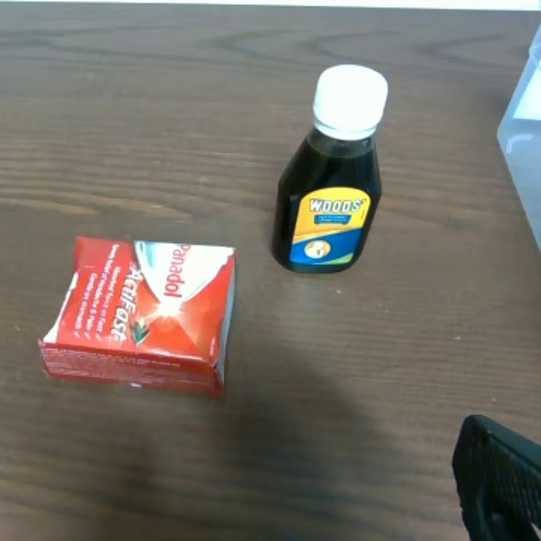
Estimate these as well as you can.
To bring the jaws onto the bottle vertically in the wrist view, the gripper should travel 0.5 cm up.
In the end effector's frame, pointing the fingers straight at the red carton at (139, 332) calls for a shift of 3.2 cm left and 4.9 cm down.
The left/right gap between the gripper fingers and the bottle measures 5.7 cm right.
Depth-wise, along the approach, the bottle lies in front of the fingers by 15.8 cm.
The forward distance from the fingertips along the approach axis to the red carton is 11.3 cm.
